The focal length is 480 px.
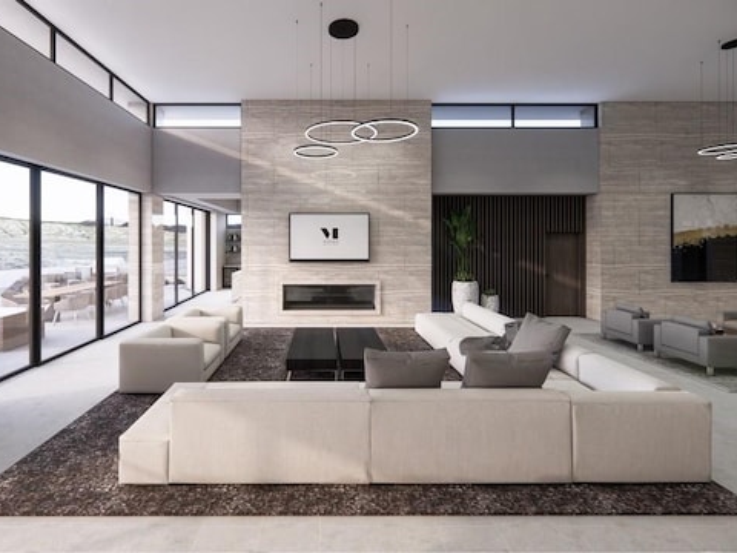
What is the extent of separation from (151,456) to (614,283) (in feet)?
27.7

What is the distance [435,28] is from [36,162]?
474 centimetres

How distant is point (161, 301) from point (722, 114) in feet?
34.0

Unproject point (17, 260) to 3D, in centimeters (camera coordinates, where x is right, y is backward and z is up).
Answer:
(-371, -474, 17)

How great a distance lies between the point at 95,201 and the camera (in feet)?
21.2

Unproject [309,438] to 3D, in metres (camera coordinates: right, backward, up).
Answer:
(-0.33, -2.61, -0.88)

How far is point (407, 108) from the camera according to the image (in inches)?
324

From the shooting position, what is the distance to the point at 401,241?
27.2 ft

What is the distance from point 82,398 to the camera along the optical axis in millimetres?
4054

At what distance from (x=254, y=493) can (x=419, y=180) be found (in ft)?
21.6

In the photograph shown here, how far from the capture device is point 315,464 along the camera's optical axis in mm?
2619

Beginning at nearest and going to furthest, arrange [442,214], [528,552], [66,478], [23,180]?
1. [528,552]
2. [66,478]
3. [23,180]
4. [442,214]

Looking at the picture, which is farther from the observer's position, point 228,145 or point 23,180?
point 228,145

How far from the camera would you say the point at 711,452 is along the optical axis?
3.07 metres

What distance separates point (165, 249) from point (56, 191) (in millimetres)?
3283

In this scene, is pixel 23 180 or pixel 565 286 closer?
pixel 23 180

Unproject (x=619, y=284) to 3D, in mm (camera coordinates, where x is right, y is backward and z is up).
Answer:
(4366, -8909, -146)

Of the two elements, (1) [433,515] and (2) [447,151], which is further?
(2) [447,151]

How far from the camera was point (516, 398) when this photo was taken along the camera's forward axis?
272 centimetres

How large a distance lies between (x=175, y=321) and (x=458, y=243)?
18.5 feet

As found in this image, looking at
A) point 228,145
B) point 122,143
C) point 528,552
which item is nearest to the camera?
point 528,552

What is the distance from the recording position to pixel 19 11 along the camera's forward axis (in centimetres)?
468

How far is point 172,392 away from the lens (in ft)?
9.89
